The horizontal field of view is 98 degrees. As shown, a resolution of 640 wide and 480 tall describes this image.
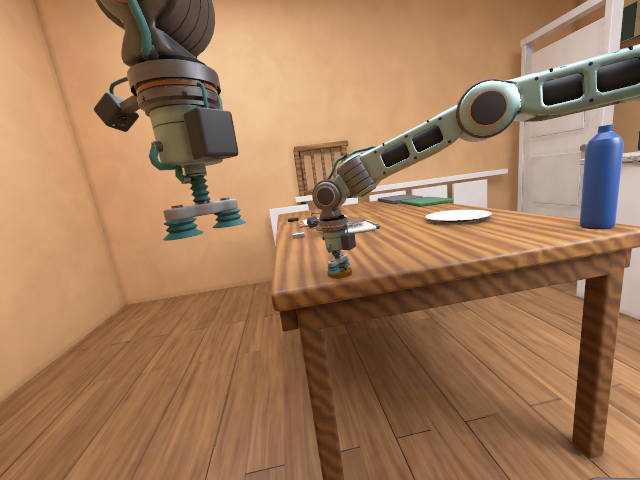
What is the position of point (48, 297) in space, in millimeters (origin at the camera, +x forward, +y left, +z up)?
(1945, 1890, -400)

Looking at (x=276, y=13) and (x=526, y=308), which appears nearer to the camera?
(x=526, y=308)

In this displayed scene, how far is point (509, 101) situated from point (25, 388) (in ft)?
8.57

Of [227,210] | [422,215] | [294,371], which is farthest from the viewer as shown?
[294,371]

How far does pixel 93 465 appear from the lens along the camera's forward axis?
1098mm

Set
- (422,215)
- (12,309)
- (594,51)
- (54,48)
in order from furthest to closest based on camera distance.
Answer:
(54,48)
(594,51)
(12,309)
(422,215)

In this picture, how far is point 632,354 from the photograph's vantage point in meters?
1.31

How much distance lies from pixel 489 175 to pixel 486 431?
2.61 meters

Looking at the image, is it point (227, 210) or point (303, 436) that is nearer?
point (227, 210)

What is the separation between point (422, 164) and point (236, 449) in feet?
9.19

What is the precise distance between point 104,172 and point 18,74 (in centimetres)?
80.6

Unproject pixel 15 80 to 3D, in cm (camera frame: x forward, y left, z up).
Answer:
(194.8, 212.3, 111.2)

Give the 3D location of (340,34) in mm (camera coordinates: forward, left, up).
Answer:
(2565, -188, 1887)

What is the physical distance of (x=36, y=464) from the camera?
1135mm

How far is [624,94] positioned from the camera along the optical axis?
1.419 feet

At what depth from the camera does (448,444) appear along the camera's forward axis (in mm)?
1001

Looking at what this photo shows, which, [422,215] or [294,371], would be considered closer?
[422,215]

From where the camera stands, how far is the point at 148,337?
2.06m

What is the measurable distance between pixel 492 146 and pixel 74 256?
4035 mm

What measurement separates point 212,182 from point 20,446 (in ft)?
6.79

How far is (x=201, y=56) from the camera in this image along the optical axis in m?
2.45

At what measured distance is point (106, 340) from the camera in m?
2.10

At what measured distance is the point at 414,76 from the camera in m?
2.73
